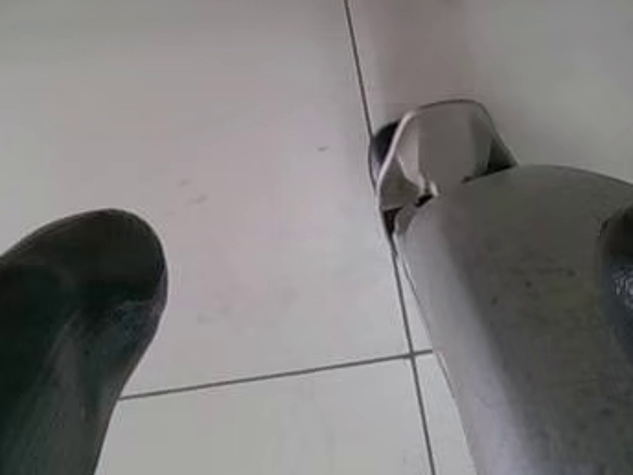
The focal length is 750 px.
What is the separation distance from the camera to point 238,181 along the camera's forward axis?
24.00 inches

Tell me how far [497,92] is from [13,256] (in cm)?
53.6

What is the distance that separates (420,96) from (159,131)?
21.4 centimetres

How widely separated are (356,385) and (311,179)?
20.2cm

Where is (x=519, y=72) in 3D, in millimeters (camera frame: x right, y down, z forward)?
(158, -128, 571)

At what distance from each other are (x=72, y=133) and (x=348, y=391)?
0.332 metres

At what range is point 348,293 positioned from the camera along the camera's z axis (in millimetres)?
621

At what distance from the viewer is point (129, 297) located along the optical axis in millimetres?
90

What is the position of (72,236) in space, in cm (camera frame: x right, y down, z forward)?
(-2.9, 0.0, 8.8)

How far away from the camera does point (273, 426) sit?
69.6 centimetres

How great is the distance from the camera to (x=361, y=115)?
1.934ft

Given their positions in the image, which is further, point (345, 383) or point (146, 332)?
point (345, 383)

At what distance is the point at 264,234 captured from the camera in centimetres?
62.5

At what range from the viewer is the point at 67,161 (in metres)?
0.615

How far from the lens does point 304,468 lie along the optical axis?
694mm

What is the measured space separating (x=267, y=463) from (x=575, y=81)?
1.411 feet

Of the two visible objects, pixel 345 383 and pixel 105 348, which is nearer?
pixel 105 348

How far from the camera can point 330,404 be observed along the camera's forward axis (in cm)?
68.8

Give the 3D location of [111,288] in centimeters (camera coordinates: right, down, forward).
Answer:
(-2.4, 0.6, 8.6)

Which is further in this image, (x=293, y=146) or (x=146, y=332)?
(x=293, y=146)

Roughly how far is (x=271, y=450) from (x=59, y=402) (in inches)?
25.58
